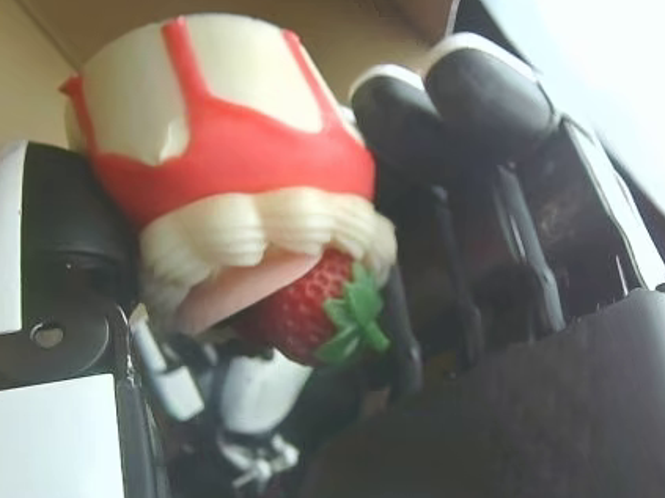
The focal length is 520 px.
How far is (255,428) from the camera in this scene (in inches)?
17.98

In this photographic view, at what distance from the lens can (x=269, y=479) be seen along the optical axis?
1.543ft

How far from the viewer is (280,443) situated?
1.540 feet

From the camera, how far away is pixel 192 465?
460 millimetres

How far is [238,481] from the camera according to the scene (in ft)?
1.532

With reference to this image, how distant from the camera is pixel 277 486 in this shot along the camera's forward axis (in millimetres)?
475
